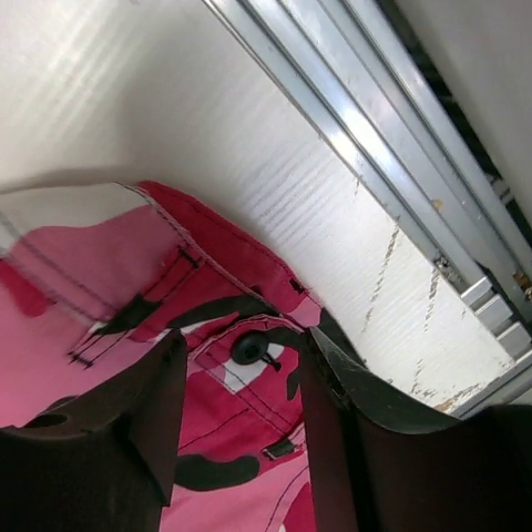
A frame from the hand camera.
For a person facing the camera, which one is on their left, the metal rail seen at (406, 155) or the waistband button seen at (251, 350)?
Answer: The metal rail.
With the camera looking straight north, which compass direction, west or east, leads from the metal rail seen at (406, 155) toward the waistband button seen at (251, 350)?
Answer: West.
